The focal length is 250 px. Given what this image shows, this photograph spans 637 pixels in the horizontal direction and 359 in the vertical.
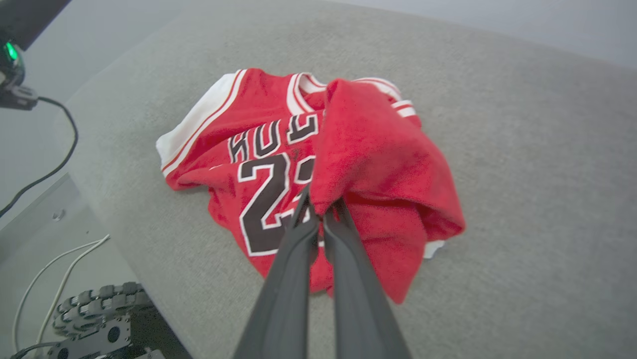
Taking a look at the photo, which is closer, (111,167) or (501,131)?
(501,131)

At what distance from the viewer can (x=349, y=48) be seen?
0.326 m

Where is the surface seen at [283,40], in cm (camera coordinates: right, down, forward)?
(-5.0, -20.6, 36.5)

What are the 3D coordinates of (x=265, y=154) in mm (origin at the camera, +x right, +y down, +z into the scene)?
(-42, -18, 200)

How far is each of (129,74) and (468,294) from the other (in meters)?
0.560

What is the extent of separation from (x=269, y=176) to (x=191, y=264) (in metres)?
0.120

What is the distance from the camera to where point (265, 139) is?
20.7 cm

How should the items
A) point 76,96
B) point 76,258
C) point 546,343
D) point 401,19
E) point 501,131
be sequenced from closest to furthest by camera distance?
point 546,343, point 501,131, point 401,19, point 76,96, point 76,258

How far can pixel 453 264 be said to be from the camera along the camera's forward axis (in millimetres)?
170

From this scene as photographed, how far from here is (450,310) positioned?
6.23 inches

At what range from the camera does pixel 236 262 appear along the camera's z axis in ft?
0.681

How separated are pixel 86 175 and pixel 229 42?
0.933 ft

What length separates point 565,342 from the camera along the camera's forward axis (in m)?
0.137

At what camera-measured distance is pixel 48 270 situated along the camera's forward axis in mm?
629

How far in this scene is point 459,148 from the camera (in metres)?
0.214

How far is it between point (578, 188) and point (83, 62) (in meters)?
1.053

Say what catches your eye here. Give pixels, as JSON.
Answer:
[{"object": "garment", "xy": [378, 150]}]

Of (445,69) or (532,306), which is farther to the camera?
(445,69)
